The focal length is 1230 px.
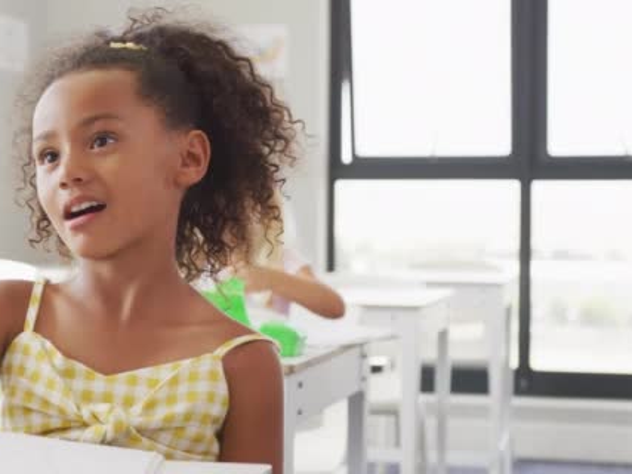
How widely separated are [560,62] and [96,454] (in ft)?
15.6

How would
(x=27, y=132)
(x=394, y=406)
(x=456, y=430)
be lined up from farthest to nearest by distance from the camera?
(x=456, y=430) > (x=394, y=406) > (x=27, y=132)

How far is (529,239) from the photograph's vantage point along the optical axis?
529cm

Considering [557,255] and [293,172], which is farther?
[557,255]

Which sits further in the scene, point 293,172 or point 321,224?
point 321,224

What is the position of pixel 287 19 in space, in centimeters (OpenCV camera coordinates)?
(-12, -93, 528)

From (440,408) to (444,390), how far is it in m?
0.06

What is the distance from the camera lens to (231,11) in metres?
5.39

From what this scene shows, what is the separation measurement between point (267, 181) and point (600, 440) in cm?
429

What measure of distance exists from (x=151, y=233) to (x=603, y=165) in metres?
4.50

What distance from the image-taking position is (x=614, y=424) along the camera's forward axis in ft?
17.1

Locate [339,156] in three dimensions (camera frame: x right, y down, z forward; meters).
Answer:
(0.10, -0.36, 5.45)

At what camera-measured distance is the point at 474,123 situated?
211 inches

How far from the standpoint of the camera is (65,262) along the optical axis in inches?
50.6

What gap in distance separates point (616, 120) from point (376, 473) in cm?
202

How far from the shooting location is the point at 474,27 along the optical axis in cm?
533

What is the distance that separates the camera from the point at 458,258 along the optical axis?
17.1 ft

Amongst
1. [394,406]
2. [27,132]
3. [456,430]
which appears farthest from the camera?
[456,430]

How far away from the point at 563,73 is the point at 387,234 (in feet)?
3.38

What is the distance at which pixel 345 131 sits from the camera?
5.46 metres

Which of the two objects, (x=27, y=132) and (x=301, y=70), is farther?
(x=301, y=70)

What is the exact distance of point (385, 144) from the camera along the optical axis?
546cm

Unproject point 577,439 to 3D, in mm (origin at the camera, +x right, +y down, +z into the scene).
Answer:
(1099, 848, 5194)
